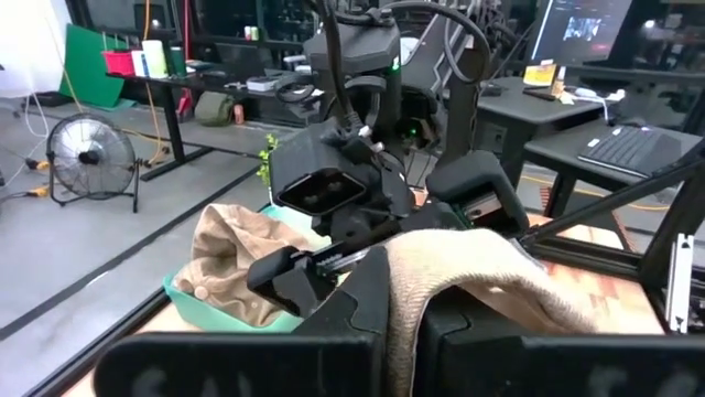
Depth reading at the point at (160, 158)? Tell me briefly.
It's about 315 centimeters away.
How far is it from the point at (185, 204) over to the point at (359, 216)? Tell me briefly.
Estimated: 261 centimeters.
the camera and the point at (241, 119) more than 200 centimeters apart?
yes
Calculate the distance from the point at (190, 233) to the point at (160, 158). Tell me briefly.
It comes to 128 centimeters.
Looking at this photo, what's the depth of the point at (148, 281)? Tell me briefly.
Roughly 183 centimeters.
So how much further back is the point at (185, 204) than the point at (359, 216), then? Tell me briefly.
230 centimeters.
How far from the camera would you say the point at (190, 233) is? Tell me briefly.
It's about 224 centimeters away.
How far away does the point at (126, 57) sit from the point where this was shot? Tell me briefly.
The depth is 240 centimeters.
